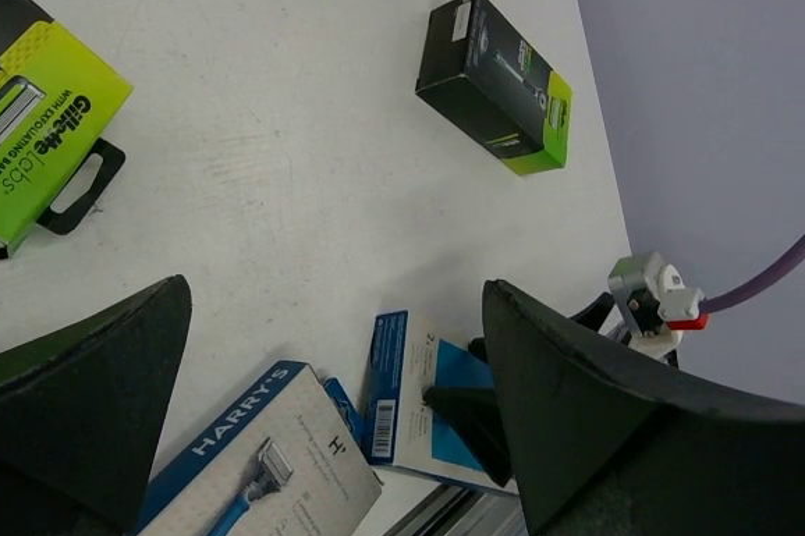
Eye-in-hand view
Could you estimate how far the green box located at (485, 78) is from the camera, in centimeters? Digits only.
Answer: 48.1
